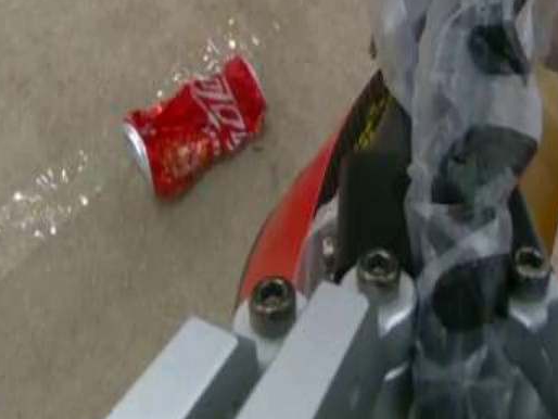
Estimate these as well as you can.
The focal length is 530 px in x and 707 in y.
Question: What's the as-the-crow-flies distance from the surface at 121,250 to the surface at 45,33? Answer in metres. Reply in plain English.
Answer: Between the surface at 121,250 and the surface at 45,33, the distance is 0.185m.

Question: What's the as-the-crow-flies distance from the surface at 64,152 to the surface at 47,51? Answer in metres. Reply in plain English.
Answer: Between the surface at 64,152 and the surface at 47,51, the distance is 0.084m.

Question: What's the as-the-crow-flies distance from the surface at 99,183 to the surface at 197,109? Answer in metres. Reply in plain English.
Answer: Between the surface at 99,183 and the surface at 197,109, the distance is 0.099m.

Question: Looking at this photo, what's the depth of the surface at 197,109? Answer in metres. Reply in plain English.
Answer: The estimated depth of the surface at 197,109 from the camera is 0.502m.

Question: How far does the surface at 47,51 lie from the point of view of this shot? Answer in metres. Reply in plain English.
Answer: The distance between the lens and the surface at 47,51 is 0.539m.

